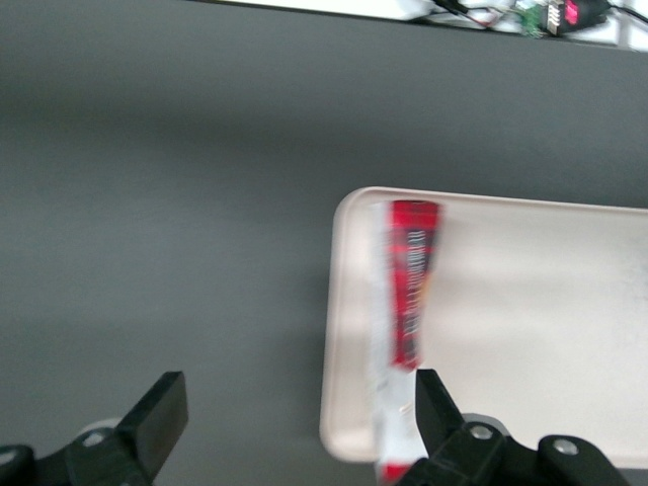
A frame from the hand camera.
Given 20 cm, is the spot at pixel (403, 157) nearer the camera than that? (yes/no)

No

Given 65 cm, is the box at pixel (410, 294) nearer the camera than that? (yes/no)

Yes

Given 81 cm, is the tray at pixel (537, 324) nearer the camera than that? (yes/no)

Yes

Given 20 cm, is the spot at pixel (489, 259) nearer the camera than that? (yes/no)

No

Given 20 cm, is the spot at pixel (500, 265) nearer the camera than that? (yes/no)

No

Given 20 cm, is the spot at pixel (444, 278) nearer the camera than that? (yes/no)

No

